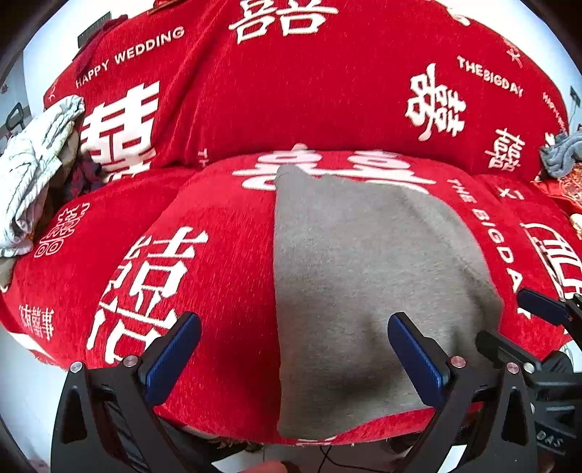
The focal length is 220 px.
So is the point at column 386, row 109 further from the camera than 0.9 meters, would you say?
No
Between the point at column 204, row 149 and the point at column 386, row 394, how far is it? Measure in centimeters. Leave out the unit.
59.3
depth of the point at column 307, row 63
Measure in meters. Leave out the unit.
0.360
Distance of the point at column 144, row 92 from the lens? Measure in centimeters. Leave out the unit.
39.2
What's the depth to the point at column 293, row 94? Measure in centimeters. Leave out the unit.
39.9
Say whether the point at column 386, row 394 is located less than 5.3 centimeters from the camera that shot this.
No
